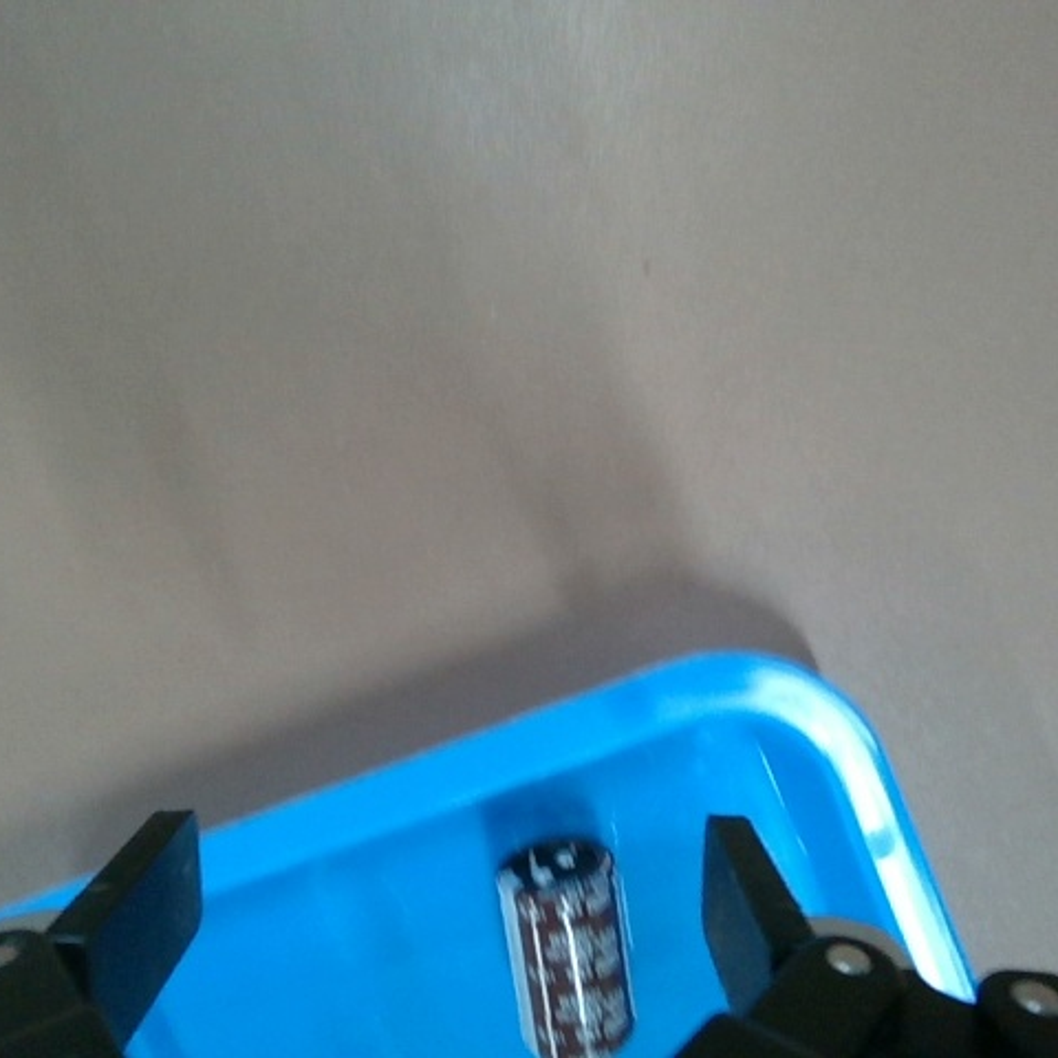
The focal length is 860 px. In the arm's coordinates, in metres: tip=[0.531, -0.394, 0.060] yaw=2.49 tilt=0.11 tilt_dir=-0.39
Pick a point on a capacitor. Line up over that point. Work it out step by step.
Capacitor: at (569, 948)
Spot straight below the gripper: (475, 791)
Error right in the image ≈ 0.022 m
Error up in the image ≈ -0.040 m
Image right, in the arm's axes = (cos(yaw), sin(yaw)) = (cos(2.49), sin(2.49)) = (-0.795, 0.606)
Image up, in the arm's axes = (-sin(yaw), cos(yaw)) = (-0.606, -0.795)
Move = error right * image right + error up * image up = 0.022 * (-0.795, 0.606) + (-0.040) * (-0.606, -0.795) = (0.007, 0.045) m
Target = tip + move = (0.531, -0.394) + (0.007, 0.045) = (0.538, -0.349) m
Length of the move = sqrt(0.007^2 + 0.045^2) = 0.046 m
Lined up already (within 0.02 m)? 0.046 >= 0.02, so no
